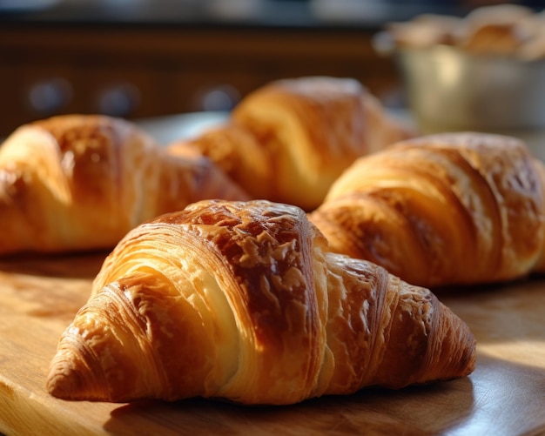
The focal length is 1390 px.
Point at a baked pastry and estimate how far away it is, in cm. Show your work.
Pixel: (249, 315)
Endpoints: (78, 311), (468, 329)
Apparent size = √((468 - 78)² + (329 - 311)²) = 390 px
Real size ≈ 13.5 cm
Depth = focal length × real size / apparent size = 1390 × 13.5 / 390 = 48.1 cm
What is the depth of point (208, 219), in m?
0.50
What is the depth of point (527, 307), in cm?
59.6
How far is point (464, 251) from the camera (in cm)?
60.7
